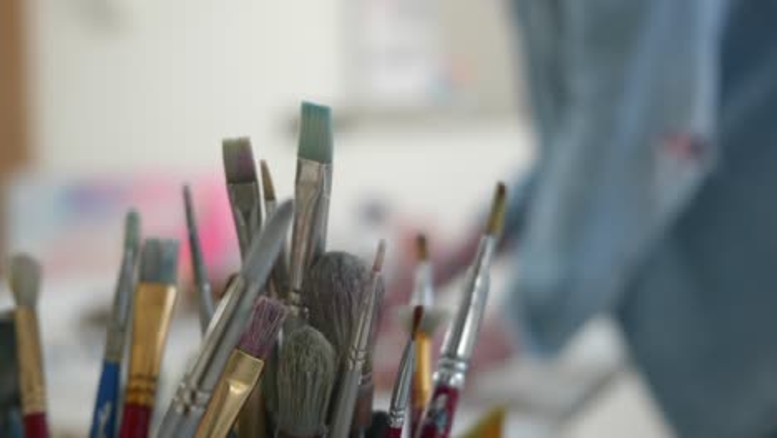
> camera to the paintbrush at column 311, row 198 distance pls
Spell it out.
fourteen inches
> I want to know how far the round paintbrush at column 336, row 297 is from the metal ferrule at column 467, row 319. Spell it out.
two inches
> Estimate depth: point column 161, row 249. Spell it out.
fifteen inches
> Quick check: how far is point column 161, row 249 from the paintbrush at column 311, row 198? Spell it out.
two inches
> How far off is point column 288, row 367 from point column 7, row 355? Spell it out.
five inches
